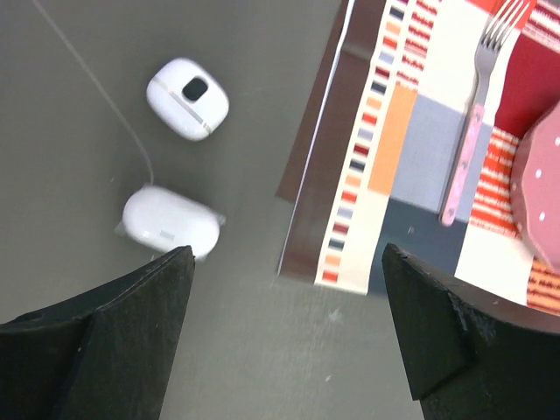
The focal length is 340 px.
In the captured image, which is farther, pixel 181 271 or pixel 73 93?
pixel 73 93

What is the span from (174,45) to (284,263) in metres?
0.189

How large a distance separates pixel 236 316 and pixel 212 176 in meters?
0.114

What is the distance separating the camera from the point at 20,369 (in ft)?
0.184

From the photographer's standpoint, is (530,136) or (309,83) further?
(530,136)

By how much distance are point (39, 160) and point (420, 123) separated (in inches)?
12.03

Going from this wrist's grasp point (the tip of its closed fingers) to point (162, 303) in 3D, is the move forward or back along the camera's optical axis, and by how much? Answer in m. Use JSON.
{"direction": "back", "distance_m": 0.034}

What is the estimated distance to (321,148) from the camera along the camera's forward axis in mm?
287

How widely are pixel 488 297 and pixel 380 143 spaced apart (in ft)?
0.747

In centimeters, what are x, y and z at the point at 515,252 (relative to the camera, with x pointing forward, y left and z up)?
(34.7, -23.7, -4.3)

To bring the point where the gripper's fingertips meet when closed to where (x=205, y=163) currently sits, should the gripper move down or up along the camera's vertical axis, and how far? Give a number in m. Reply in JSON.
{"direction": "up", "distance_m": 0.055}

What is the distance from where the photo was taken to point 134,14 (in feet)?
0.802

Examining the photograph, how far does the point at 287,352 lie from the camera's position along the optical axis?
0.288m

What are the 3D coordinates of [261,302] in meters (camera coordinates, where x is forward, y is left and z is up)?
(0.280, 0.019, -0.075)

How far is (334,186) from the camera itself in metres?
0.291

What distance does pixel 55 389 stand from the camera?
0.065 m

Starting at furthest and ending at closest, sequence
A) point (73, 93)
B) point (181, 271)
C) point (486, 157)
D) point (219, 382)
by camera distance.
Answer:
point (486, 157), point (219, 382), point (73, 93), point (181, 271)

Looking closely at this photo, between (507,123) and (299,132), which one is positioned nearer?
(299,132)

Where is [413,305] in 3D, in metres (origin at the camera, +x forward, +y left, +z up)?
(0.112, -0.042, -0.031)

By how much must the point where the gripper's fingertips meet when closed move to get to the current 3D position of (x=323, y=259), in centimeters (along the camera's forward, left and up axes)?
(14.2, -3.2, -2.2)

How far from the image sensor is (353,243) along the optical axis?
299 millimetres

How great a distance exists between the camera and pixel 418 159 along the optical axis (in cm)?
31.2

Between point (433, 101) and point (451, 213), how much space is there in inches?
4.13

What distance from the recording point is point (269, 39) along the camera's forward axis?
271mm

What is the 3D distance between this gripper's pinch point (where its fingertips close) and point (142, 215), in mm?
127

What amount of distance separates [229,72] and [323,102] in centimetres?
8.0

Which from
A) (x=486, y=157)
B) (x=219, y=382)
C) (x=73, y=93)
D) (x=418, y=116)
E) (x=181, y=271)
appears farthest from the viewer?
(x=486, y=157)
